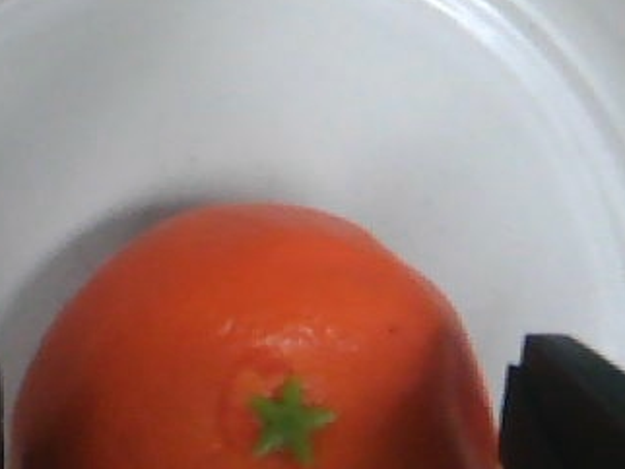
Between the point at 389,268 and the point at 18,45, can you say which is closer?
the point at 389,268

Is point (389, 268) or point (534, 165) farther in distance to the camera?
point (534, 165)

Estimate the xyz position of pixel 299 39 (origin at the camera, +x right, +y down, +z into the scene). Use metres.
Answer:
(-0.002, -0.039, 0.187)

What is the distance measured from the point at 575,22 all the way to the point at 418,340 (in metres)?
0.090

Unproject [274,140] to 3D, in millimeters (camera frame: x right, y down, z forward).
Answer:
(-7, -18, 185)

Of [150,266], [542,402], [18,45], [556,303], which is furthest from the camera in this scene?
[556,303]

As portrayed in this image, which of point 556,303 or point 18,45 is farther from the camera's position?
point 556,303

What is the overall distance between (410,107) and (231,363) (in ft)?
0.290

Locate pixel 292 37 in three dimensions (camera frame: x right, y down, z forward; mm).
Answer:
(-4, -39, 187)

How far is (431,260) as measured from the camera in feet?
0.625

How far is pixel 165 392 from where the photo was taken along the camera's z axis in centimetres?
12.0

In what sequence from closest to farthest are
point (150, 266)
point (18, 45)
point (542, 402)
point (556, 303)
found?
point (542, 402) < point (150, 266) < point (18, 45) < point (556, 303)

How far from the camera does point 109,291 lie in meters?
0.132

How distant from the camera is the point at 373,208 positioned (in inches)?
7.44

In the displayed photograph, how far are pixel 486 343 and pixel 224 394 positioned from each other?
84mm

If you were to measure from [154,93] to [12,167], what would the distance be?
0.030 metres

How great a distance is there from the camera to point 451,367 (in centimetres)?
13.4

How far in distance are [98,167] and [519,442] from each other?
94 mm

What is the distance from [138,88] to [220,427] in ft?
0.270

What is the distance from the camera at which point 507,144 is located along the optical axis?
19.7 centimetres

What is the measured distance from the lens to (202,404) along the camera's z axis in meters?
0.119

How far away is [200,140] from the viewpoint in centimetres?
18.1

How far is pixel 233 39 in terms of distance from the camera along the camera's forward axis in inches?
7.26
